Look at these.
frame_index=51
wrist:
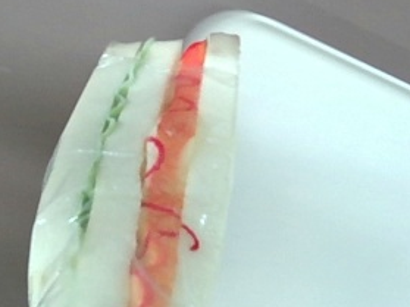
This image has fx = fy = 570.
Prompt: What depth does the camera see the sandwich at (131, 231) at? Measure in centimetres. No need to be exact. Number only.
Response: 13

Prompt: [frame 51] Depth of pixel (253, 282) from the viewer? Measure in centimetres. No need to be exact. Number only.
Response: 40

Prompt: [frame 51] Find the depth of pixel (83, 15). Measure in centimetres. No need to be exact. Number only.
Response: 34

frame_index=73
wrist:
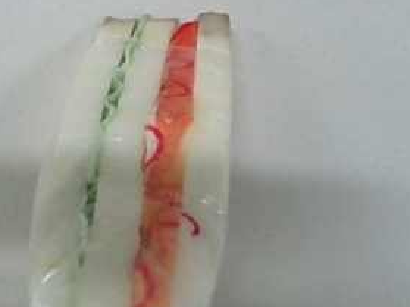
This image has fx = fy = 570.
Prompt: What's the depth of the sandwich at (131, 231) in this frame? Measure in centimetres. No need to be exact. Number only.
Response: 13

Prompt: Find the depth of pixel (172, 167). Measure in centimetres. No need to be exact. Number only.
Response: 14

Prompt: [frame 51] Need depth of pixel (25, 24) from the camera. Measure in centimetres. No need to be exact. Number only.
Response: 33

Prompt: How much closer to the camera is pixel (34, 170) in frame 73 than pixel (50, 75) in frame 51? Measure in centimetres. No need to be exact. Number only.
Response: 13

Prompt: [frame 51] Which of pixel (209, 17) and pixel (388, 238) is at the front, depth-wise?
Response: pixel (209, 17)

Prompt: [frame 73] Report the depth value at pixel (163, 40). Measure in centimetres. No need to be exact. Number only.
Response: 17

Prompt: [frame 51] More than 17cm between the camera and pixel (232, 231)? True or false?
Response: true

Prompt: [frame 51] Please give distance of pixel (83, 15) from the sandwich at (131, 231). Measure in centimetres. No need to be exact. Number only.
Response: 24

